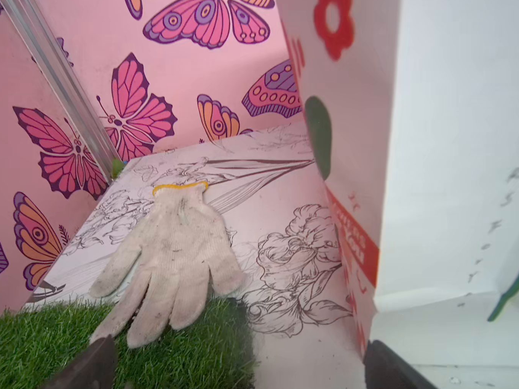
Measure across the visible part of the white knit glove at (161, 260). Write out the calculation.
Actual size ~ 14.4 cm
Edges: (89, 292), (226, 233)
Apparent size = sqrt((226 - 89)**2 + (292 - 233)**2) = 149 px
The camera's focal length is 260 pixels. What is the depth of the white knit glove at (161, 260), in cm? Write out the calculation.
Distance = focal length * actual size / apparent size = 260 * 14.4 / 149 = 25.1 cm
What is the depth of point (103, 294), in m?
0.247
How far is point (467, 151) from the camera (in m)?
0.079
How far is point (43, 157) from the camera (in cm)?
40.8
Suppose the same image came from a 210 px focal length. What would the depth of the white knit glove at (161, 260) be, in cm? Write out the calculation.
Distance = focal length * actual size / apparent size = 210 * 14.4 / 149 = 20.3 cm
